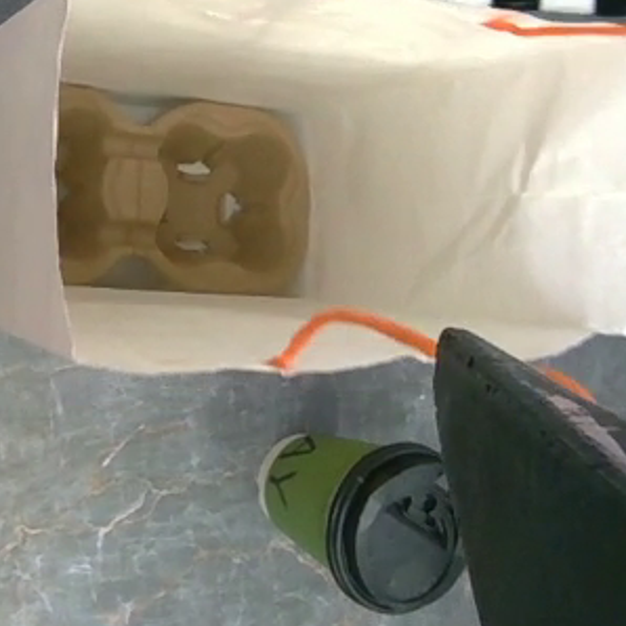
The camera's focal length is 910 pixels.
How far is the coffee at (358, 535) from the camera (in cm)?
46.1
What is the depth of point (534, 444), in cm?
10.7
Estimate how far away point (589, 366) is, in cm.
68.9
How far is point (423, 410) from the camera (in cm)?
62.3
